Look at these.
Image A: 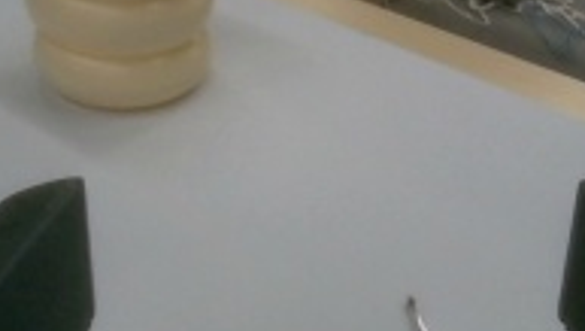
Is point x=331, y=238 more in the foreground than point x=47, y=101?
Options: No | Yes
Yes

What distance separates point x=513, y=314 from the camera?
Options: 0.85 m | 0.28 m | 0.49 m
0.28 m

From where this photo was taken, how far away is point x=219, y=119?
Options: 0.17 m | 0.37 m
0.37 m

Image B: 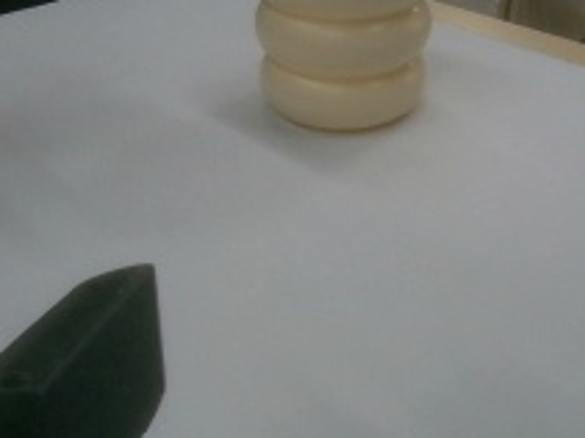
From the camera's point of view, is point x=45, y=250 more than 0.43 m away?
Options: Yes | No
No

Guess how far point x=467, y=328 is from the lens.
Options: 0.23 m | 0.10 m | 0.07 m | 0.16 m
0.23 m

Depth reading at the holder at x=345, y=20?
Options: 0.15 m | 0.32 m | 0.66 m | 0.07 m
0.32 m

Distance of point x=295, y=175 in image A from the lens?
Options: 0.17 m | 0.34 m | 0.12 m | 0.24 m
0.34 m

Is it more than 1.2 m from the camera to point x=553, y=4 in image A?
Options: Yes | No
Yes

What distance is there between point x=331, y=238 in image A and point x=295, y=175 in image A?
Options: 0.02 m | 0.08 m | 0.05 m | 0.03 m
0.05 m

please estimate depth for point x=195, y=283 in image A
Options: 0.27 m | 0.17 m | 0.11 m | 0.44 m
0.27 m

